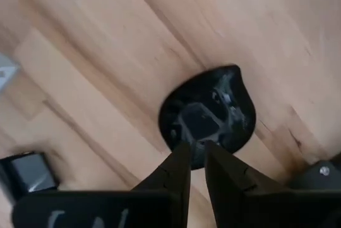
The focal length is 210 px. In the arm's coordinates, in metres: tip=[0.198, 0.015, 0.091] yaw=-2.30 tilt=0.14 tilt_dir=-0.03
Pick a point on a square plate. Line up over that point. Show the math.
Square plate: at (23, 174)
Where the gripper would land: (198, 117)
Offset right in the picture ≈ -0.194 m
Offset up in the picture ≈ -0.073 m
Picture right, in the arm's axes = (cos(yaw), sin(yaw)) = (cos(-2.30), sin(-2.30)) = (-0.666, -0.746)
Picture up, in the arm's axes = (-sin(yaw), cos(yaw)) = (0.746, -0.666)
Move = offset right × picture right + offset up × picture up = -0.194 × (-0.666, -0.746) + (-0.073) × (0.746, -0.666) = (0.075, 0.193) m
Target = tip + move = (0.198, 0.015) + (0.075, 0.193) = (0.273, 0.208) m
Length of the move = √(0.075² + 0.193²) = 0.207 m
Lined up already (within 0.02 m)? 0.207 ≥ 0.02, so no
